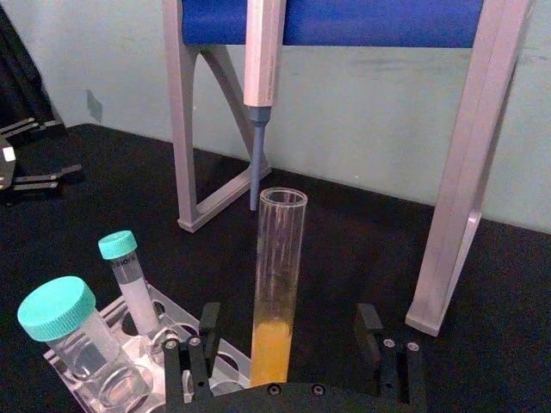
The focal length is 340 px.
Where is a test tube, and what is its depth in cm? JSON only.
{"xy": [281, 204], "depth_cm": 12.5}
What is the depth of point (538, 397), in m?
0.226
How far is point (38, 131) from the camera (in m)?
0.370
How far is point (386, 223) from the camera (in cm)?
38.9
